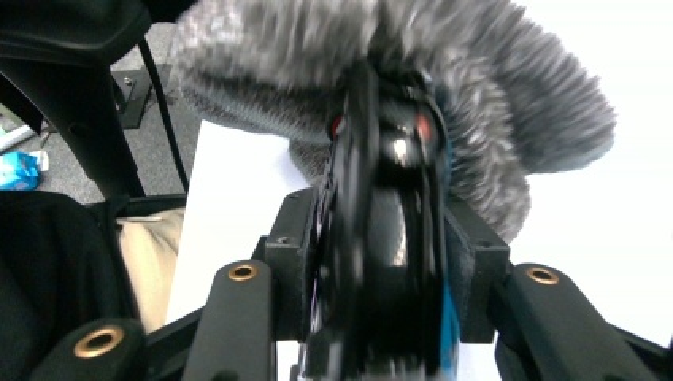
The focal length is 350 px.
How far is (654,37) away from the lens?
320 millimetres

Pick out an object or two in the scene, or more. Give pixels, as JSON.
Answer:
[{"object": "sock", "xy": [508, 102]}]

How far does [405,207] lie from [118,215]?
0.361 meters

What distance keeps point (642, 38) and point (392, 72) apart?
1.241ft

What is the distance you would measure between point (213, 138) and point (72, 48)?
5.74 inches

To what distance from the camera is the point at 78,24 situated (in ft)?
0.954

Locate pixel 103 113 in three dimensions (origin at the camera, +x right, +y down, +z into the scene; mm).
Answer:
(-261, -86, 384)

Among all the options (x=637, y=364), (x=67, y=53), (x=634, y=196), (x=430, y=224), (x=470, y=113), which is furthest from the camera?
(x=67, y=53)

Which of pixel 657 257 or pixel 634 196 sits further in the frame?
pixel 634 196

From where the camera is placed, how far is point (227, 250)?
0.681ft

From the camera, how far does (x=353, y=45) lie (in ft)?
0.314

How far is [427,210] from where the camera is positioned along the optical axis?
2.83 inches

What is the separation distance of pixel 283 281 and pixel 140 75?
1486mm

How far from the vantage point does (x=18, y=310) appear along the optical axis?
21.6 centimetres

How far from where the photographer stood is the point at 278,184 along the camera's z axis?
233 mm

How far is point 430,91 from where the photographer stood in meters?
0.083

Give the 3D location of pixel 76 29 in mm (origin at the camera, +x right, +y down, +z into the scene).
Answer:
(-217, -135, 287)

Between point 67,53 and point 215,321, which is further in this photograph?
point 67,53
